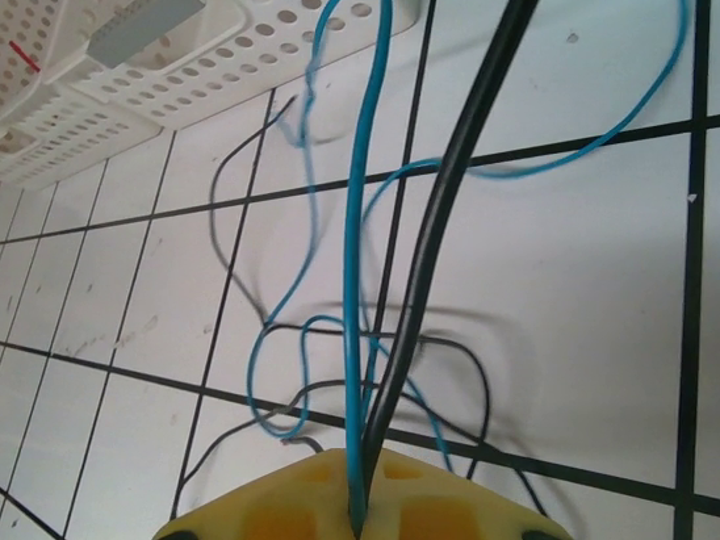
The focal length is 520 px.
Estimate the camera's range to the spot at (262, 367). 0.228 meters.
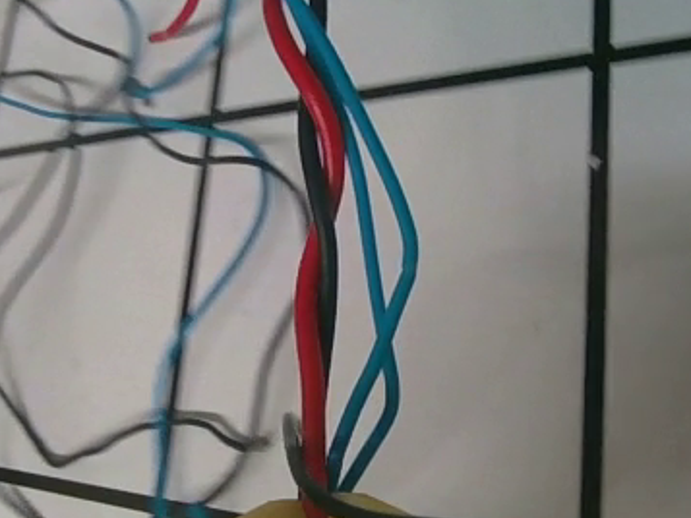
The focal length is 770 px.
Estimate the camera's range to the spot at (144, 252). 0.204 meters.
